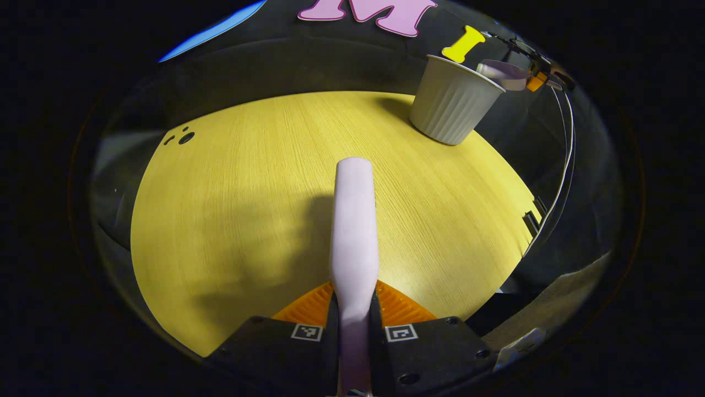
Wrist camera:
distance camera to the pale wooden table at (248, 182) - 0.237 m.
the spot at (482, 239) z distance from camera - 0.251 m.
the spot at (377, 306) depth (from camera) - 0.098 m.
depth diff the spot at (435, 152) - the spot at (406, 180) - 0.065 m.
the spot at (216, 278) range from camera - 0.155 m.
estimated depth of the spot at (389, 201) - 0.261 m.
